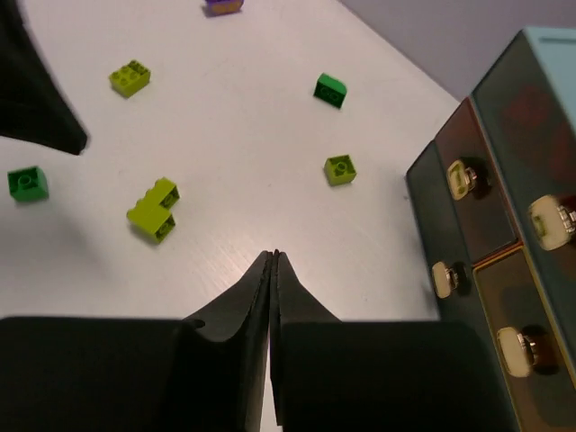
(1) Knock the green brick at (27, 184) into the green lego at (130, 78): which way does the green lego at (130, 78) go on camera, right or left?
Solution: right
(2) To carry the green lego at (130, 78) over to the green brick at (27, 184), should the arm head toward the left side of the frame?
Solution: yes
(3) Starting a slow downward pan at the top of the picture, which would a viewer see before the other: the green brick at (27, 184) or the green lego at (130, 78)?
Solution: the green lego
